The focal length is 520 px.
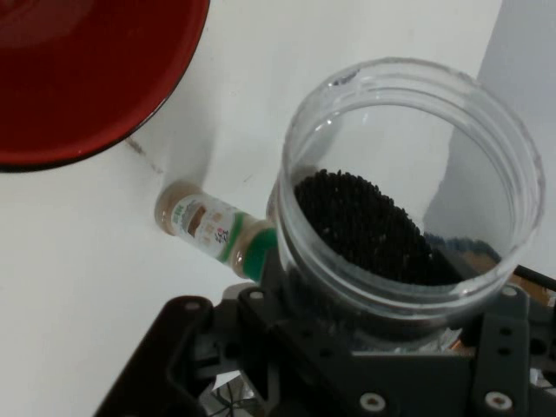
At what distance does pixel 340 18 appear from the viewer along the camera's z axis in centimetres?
42.6

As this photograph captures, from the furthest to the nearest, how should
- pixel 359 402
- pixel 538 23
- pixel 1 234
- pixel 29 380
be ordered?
pixel 538 23 → pixel 29 380 → pixel 1 234 → pixel 359 402

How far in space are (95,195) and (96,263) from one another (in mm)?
45

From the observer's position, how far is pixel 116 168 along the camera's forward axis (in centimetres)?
30.7

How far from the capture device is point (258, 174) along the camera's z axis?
0.417 meters

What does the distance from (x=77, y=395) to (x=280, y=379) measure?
0.917ft

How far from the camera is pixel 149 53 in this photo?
23.6 cm

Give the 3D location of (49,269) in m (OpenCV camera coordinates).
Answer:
(-0.129, 0.035, 0.298)

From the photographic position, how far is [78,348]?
13.22 inches

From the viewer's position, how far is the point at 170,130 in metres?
0.329

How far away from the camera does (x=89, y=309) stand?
331 millimetres

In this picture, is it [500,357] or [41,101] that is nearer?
[500,357]

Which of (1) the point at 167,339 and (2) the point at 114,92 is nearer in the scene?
(1) the point at 167,339

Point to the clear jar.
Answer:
[408, 182]

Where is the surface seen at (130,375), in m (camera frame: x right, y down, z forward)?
(-0.030, 0.034, 0.109)

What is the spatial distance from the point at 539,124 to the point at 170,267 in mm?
857

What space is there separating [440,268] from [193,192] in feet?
0.687

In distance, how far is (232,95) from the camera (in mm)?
360
